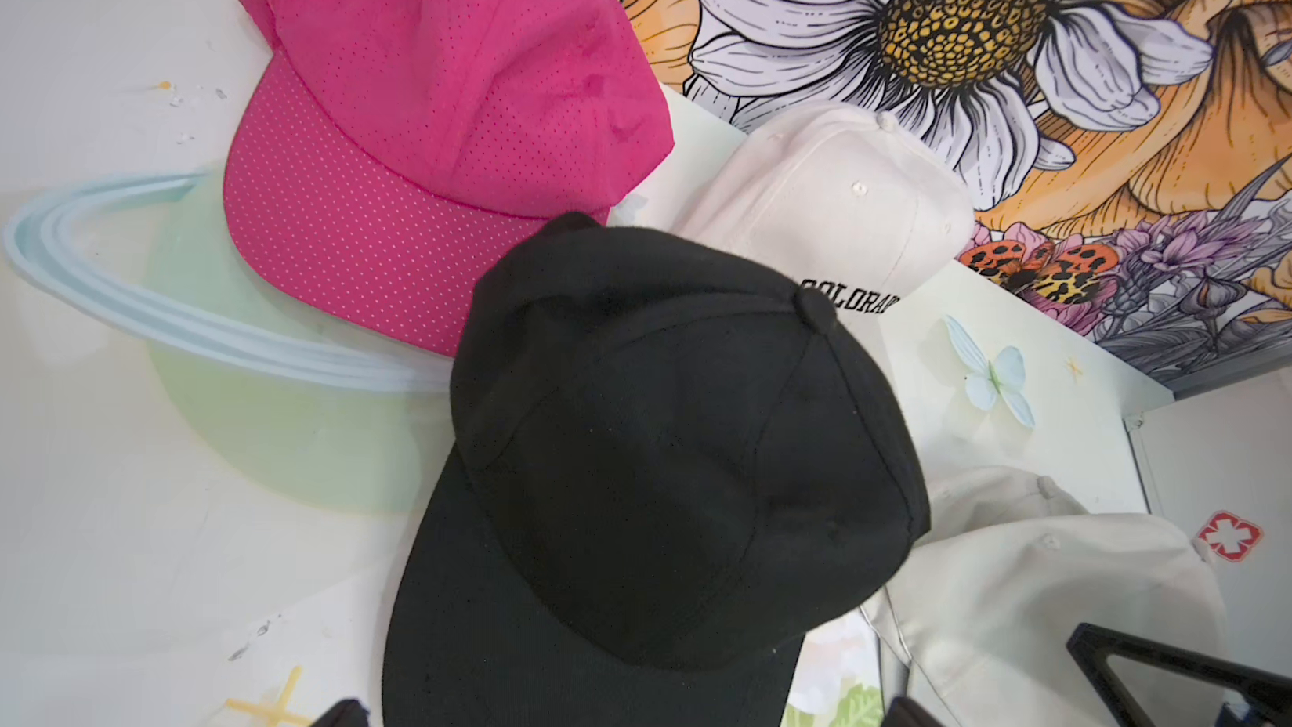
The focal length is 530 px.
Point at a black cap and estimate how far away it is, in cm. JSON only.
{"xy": [675, 500], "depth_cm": 15.5}
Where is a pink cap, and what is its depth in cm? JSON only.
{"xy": [456, 109], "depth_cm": 23.0}
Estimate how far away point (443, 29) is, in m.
0.23
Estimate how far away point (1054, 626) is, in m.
0.27
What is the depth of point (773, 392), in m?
0.17
